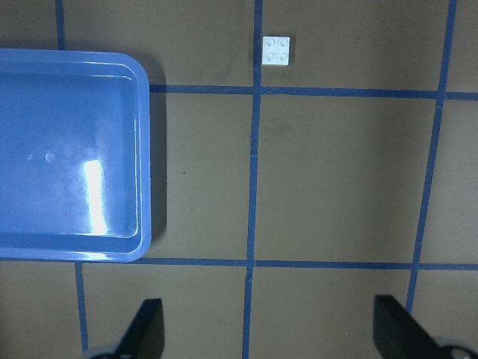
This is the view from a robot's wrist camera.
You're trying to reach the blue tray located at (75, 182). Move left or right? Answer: left
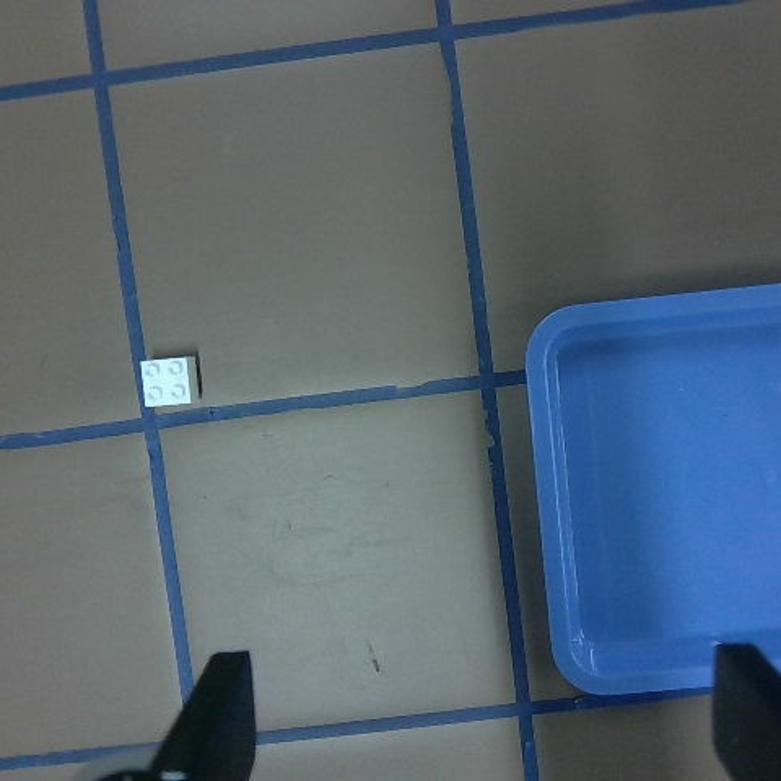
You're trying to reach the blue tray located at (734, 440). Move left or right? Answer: right
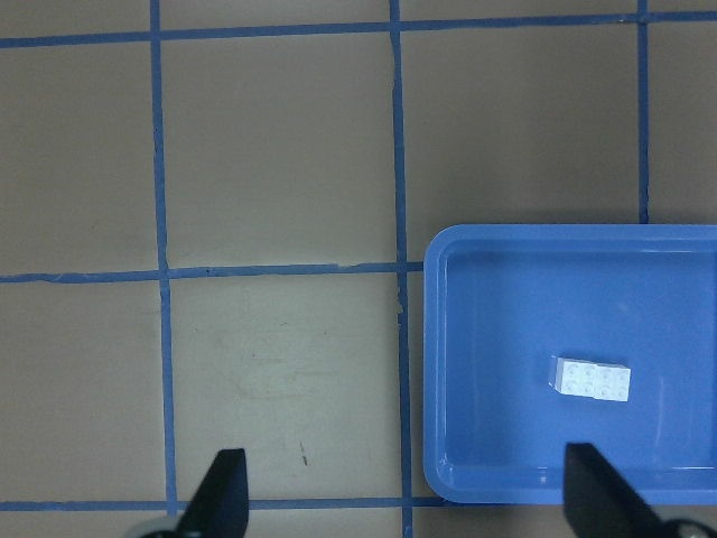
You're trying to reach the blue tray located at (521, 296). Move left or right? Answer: right
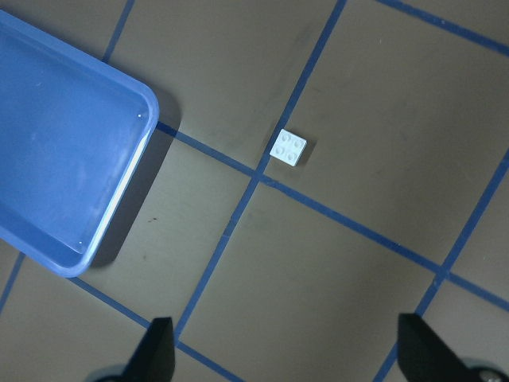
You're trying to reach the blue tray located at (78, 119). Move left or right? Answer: left
